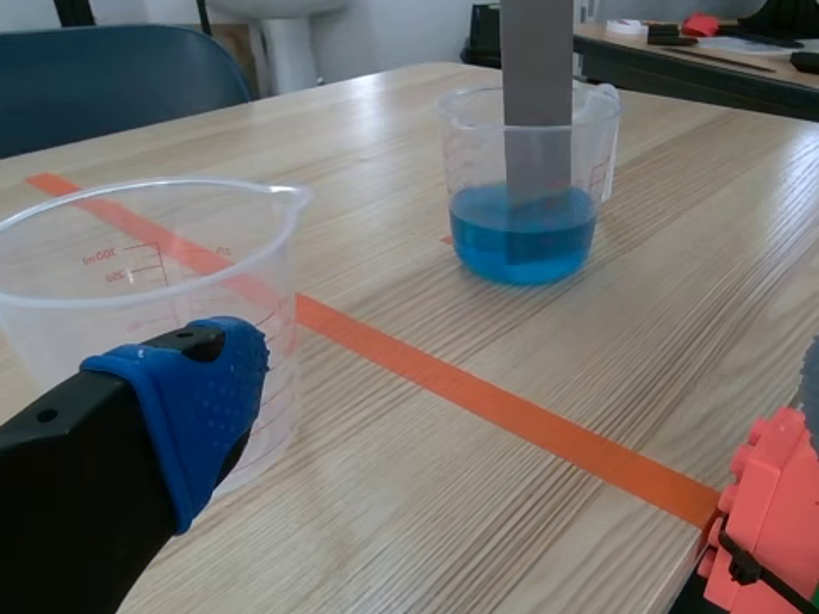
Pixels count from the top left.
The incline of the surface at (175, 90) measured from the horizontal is 53°.
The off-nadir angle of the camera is 61°.
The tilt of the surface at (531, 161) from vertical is 6°.
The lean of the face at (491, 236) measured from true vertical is 6°.
